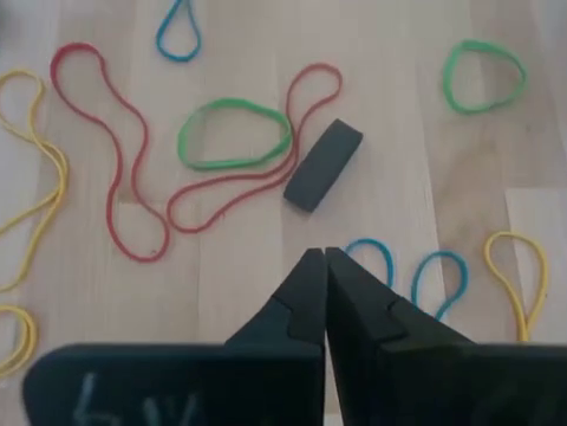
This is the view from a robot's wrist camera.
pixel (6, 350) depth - 0.191m
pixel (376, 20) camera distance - 0.267m
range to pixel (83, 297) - 0.202m
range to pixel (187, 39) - 0.249m
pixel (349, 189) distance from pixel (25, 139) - 0.193m
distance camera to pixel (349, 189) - 0.232m
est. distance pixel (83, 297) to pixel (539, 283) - 0.260m
